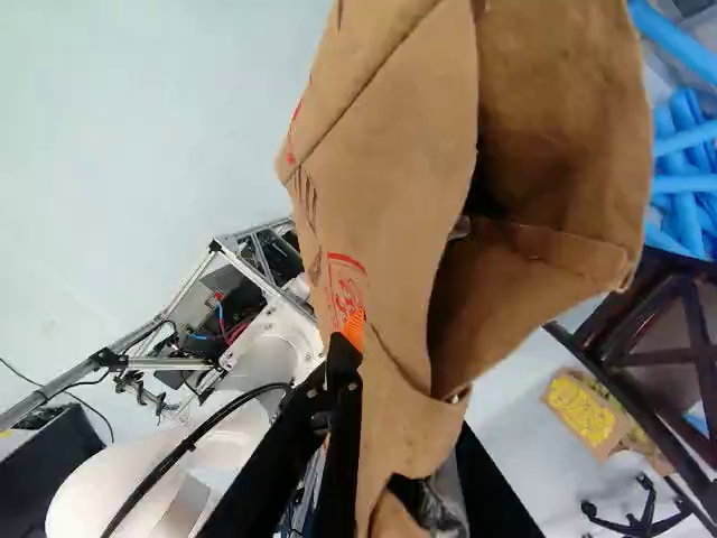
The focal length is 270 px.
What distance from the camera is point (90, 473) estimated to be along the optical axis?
0.273 m

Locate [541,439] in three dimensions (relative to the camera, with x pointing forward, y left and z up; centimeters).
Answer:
(145.5, -95.0, -88.1)

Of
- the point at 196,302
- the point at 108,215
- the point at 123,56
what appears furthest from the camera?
the point at 108,215

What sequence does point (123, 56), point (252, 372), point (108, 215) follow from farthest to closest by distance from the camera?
point (108, 215) > point (123, 56) > point (252, 372)

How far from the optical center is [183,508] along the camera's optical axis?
0.978 ft

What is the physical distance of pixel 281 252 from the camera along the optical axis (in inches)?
29.46

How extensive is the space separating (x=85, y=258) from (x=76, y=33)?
876mm

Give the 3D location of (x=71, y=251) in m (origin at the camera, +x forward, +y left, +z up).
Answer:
(1.171, 1.346, 0.128)

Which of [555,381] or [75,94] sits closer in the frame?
[75,94]

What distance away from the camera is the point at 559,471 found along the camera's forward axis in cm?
153.8

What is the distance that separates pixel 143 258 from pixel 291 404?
4.679 ft

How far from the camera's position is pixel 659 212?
956 mm

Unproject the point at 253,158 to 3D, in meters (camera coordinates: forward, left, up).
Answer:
(1.020, 0.441, 0.464)

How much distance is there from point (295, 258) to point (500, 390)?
4.002 ft

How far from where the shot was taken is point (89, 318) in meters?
1.287

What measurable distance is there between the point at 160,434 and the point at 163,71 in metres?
1.211

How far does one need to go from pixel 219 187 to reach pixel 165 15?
57.9cm

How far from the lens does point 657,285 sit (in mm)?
676

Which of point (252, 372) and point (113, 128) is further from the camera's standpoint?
point (113, 128)

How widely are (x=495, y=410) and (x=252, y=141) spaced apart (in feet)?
5.499

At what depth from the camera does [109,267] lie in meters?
1.188

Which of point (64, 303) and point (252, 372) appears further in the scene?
point (64, 303)

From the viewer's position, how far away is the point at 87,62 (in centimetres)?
92.3
